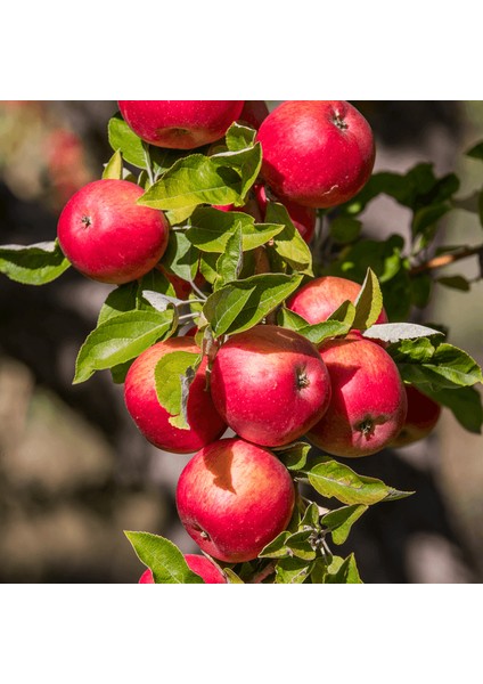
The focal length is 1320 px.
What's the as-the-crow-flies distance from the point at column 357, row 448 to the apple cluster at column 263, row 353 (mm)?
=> 88 millimeters
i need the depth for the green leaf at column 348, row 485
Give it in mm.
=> 753 millimeters
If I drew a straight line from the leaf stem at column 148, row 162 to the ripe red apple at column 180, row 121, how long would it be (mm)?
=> 49 millimeters
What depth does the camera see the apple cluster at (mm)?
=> 741 millimeters
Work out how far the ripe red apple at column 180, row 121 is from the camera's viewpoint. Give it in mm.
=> 803 millimeters
